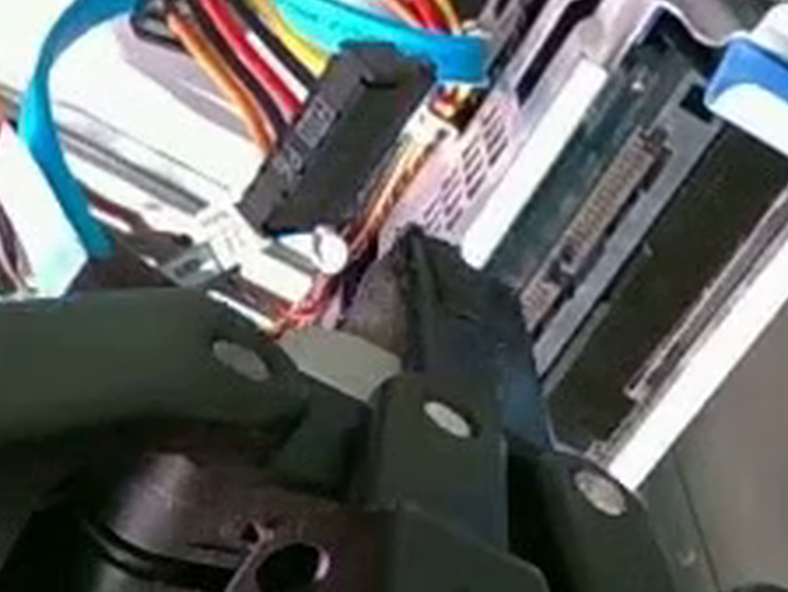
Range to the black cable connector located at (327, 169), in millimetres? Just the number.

156

